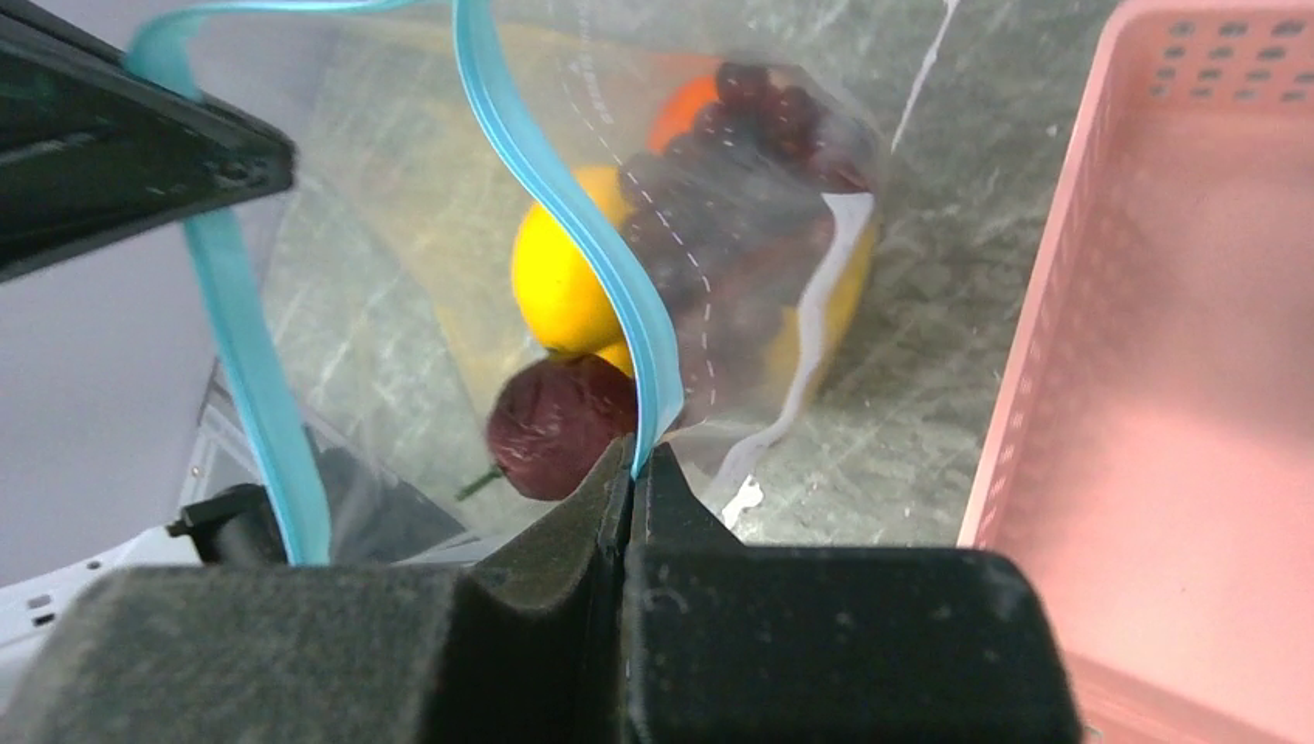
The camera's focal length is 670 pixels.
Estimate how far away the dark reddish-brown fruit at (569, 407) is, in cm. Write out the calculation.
Physical size ≈ 5.4 cm
Opposite edges: (504, 472), (612, 365)
Size in the image = √((612 − 504)² + (472 − 365)²) = 152 px
Distance from the camera = focal length × physical size ÷ size in the image = 670 × 5.4 ÷ 152 = 23.8 cm
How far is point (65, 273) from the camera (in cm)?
52.3
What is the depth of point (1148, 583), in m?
0.29
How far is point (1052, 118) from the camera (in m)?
0.32
